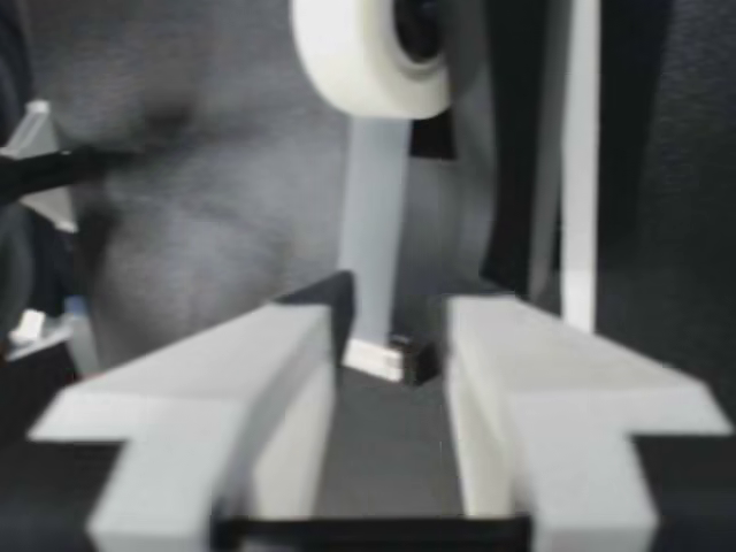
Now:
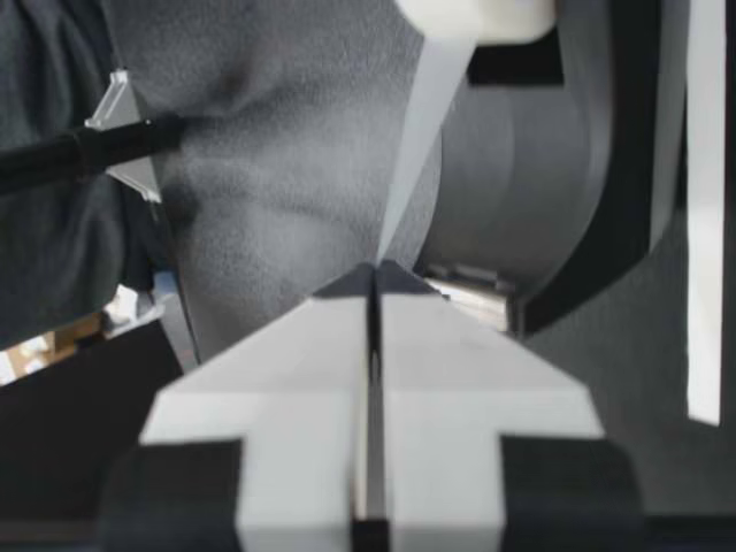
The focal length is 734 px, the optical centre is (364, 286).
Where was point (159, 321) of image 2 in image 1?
[65, 342]
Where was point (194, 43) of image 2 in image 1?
[118, 81]
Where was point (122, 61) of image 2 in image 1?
[42, 92]
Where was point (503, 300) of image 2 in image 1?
[399, 350]
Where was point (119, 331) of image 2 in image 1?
[21, 353]
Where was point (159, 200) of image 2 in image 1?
[72, 230]
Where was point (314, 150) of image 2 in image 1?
[232, 191]
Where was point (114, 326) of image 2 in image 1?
[16, 347]
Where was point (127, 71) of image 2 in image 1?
[46, 102]
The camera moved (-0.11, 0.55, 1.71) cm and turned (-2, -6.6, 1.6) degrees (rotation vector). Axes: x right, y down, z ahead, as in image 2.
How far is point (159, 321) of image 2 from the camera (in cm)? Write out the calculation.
In image 1: (65, 342)
Lens distortion: small
Without the rotation = (65, 342) rotated by (2, 6.6, -1.6) degrees = (161, 321)
Shift in x = 161 - 159 = 2 px, too small to triangulate
Depth ~ 180.8 cm
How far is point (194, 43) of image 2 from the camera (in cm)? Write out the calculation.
In image 1: (118, 81)
Lens distortion: small
Without the rotation = (118, 81) rotated by (2, 6.6, -1.6) degrees = (201, 66)
Shift in y = 66 - 43 = 23 px
Pixels from centre = 66 - 286 = -220 px
Depth = (focal length * move down - pixels from centre * move ahead) / shift = (734 * 0.55 - (-220) * 1.71) / 23 = (403.7 - (-376.2)) / 23 = 779.9 / 23 = 33.9 cm
